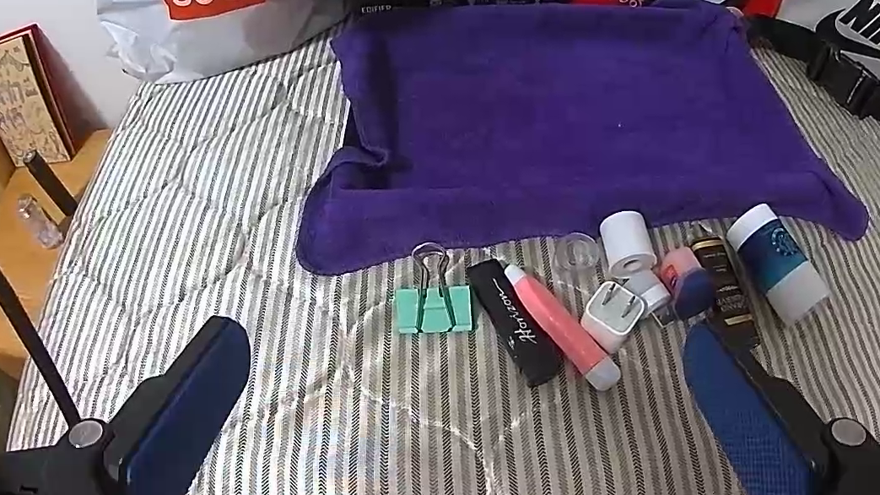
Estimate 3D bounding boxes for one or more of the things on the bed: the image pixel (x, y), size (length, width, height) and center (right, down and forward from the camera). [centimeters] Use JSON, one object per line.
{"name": "pink tube", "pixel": [586, 356], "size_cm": [8.6, 1.6, 1.7], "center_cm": [6.4, 4.6, 27.8]}
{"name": "white and blue bottle", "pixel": [776, 263], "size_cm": [7.2, 3.0, 3.5], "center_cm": [20.2, 2.1, 27.3]}
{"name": "teal binder clip", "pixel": [434, 306], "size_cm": [5.8, 4.2, 1.6], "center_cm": [-0.5, 2.1, 30.1]}
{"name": "purple towel", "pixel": [470, 127], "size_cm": [38.0, 23.8, 3.8], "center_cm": [10.4, -9.6, 35.6]}

